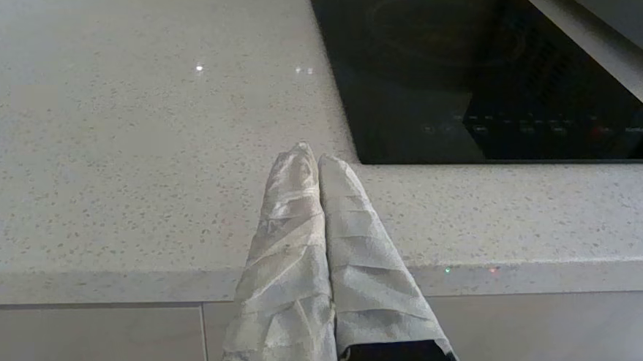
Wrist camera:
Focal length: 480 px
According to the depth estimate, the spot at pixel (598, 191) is 408 mm from the camera.
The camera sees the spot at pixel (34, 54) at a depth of 464 mm.
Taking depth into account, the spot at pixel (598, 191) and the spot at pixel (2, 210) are 455 mm apart.
